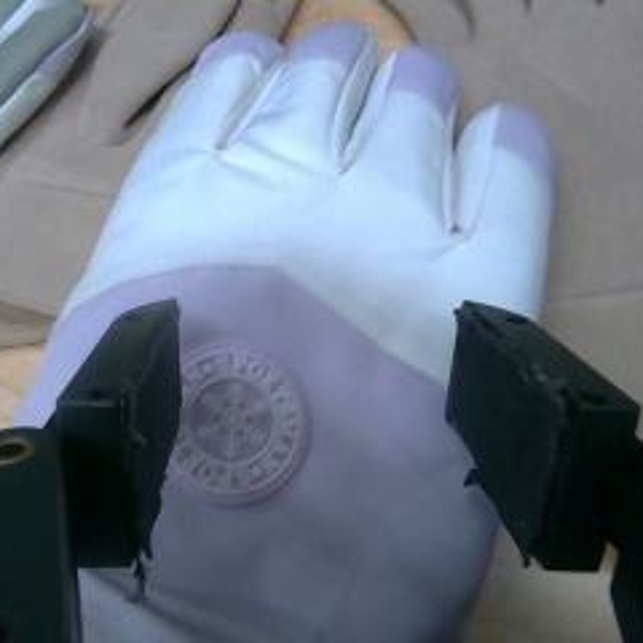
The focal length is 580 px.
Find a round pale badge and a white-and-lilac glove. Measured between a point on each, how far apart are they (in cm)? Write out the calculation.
Round pale badge: pixel (242, 432), depth ≈ 10.2 cm
White-and-lilac glove: pixel (309, 218), depth ≈ 12.7 cm
Gap across the image ≈ 4.4 cm
Depth gap = 12.7 − 10.2 = 2.5 cm
Straight-line distance = √(gap across the image² + depth gap²) = √(4.4² + 2.5²) = 5.1 cm
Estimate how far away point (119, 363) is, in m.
0.077
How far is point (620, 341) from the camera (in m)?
0.130
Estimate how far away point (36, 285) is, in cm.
16.6
